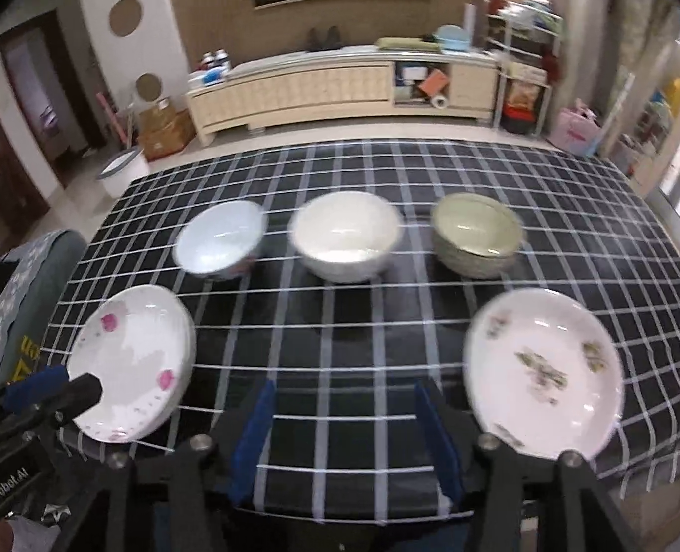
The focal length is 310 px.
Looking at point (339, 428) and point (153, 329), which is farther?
point (153, 329)

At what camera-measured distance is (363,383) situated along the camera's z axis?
25.9cm

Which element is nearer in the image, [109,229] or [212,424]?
[212,424]

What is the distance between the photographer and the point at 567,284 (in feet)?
0.977

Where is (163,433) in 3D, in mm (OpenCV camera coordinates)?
(-177, 152, 235)

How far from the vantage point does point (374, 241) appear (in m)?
0.343

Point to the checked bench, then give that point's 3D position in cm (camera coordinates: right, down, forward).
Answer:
(343, 166), at (0.5, -18.3, 48.4)

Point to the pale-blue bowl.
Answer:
(219,246)

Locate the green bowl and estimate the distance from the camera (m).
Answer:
(475, 235), 0.334 m

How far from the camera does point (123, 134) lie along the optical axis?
156.6cm

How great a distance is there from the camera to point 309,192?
44.7cm

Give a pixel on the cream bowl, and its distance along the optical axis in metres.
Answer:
[345,243], 0.351 metres

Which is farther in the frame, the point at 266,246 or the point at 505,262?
the point at 266,246

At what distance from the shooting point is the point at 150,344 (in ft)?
0.941

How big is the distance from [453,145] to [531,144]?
4.374 ft

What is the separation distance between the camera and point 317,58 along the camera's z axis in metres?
1.283

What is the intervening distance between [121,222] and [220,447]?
1.973ft

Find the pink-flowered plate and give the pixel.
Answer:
[131, 362]

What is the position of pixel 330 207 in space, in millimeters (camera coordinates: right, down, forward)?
(-11, -78, 341)

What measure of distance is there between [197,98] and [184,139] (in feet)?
1.269

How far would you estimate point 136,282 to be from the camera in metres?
0.373

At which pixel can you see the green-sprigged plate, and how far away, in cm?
[544,372], 23.2 cm

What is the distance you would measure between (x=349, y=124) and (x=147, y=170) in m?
1.214
